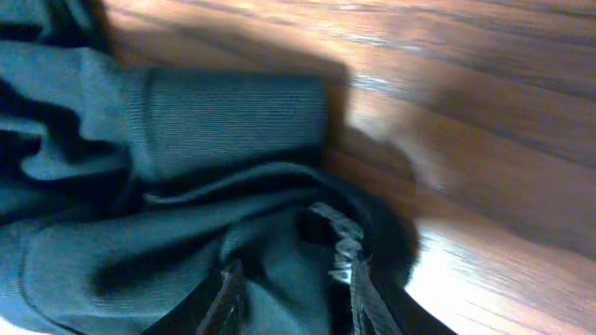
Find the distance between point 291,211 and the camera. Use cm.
11.0 cm.
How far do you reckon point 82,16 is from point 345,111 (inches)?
5.8 in.
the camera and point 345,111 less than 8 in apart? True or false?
True.
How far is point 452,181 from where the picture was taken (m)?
0.099 m.
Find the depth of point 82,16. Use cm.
15.4 cm.
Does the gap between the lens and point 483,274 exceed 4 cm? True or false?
True.
